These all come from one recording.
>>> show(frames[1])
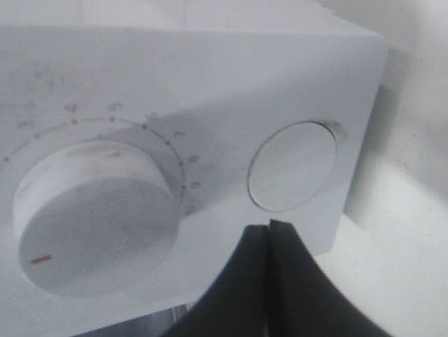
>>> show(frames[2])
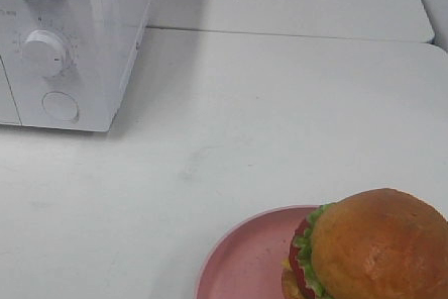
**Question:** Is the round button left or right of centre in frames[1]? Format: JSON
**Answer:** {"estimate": "right"}

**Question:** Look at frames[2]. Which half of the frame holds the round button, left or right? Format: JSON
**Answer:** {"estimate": "left"}

